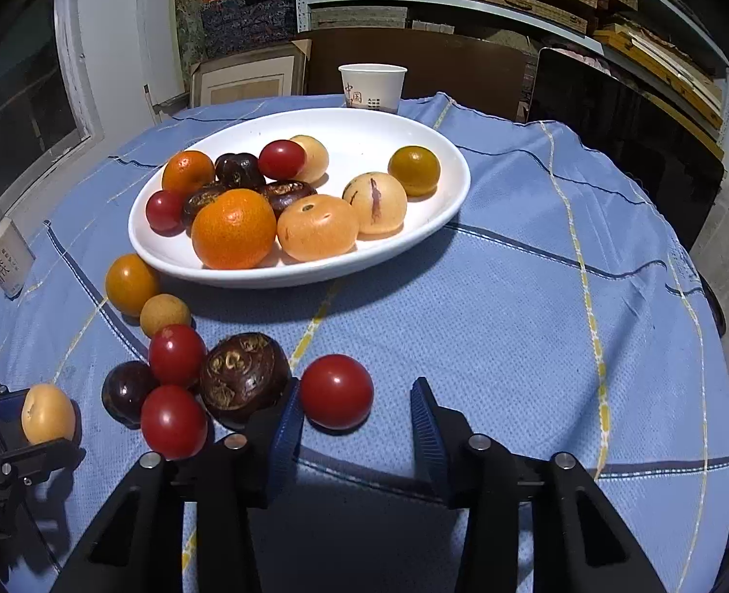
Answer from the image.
<question>I need the actual distance from the point at <126, 454> to the point at <326, 546>, not the on-screen one. In cm, please. Round it. Just the number.</question>
<answer>11</answer>
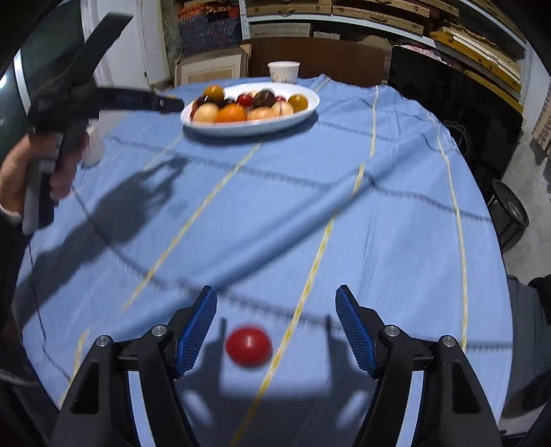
<question>I need the actual distance from the point at <301, 361> to the point at <332, 160>, not the on-screen one. In cm, please. Round it. Just the number.</question>
<answer>22</answer>
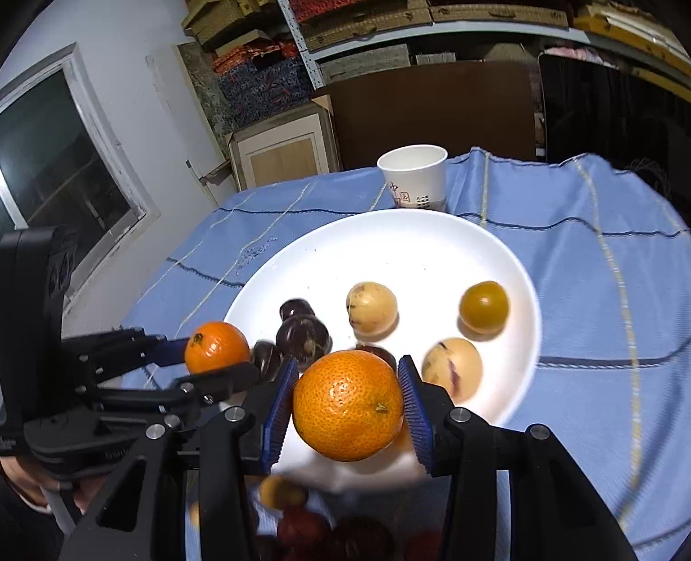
<question>I need the actual distance from the point at <176, 179> to the point at <324, 280>, not the on-screen one. In cm, please. Round it. Just the number.</question>
<answer>131</answer>
